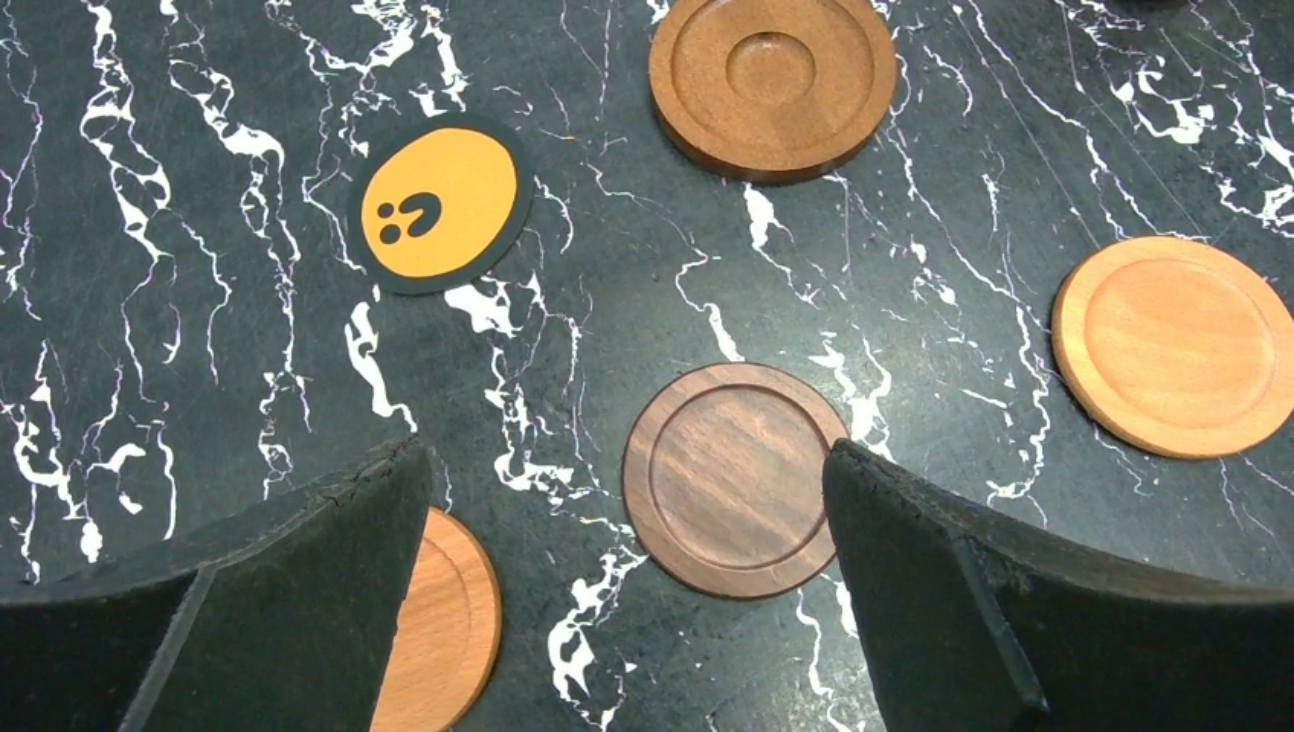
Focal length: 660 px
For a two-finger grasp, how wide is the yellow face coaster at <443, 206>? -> 8.6 cm.
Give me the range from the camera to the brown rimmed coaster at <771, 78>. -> 29.6 cm.
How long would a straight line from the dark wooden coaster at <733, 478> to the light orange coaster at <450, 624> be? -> 11.7 cm.
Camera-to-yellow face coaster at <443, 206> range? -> 29.1 cm.
